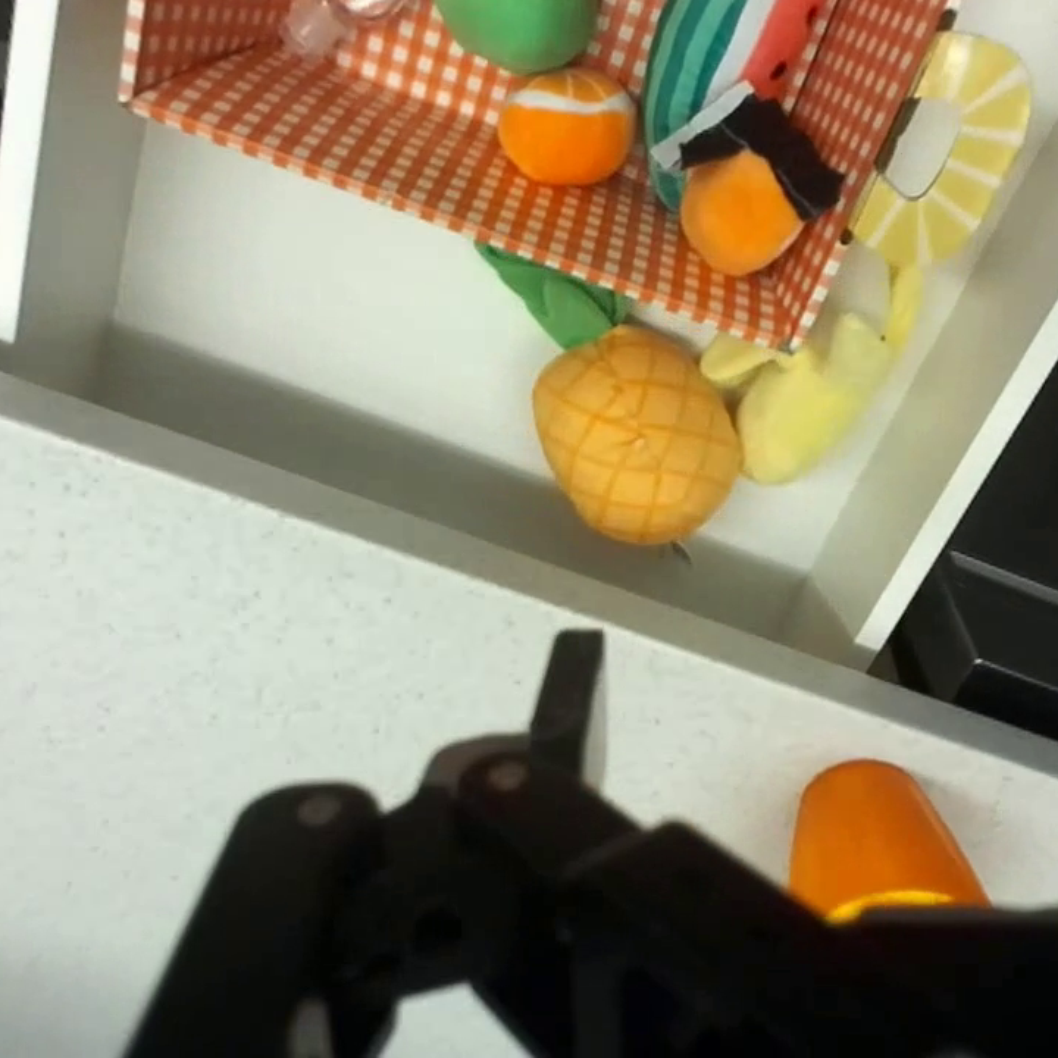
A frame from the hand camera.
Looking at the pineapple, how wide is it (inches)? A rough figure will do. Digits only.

3

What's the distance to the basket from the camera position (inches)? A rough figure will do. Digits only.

16

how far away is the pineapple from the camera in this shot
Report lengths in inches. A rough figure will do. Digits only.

18

